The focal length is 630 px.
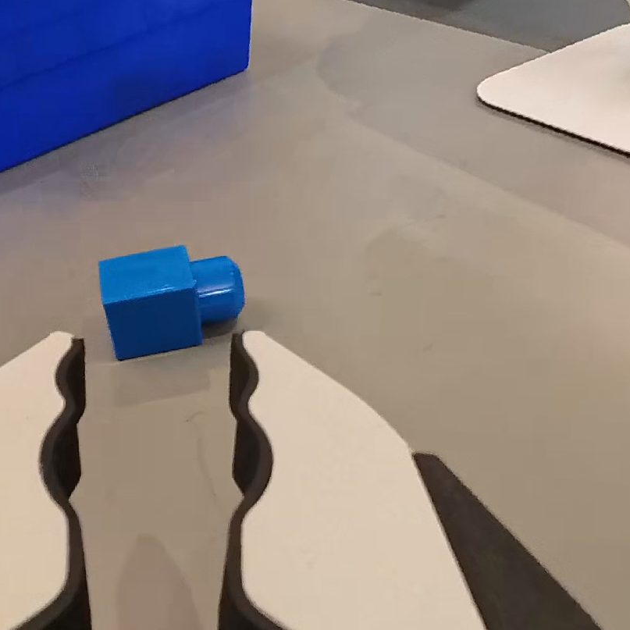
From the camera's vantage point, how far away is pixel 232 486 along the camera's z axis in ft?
0.686

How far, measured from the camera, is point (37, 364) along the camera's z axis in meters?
0.104

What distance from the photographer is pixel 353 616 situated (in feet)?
0.228

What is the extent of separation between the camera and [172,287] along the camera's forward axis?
0.794 feet

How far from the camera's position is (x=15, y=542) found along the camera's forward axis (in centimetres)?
6.8

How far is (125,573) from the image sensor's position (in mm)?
181

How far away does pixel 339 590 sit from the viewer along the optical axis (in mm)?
72
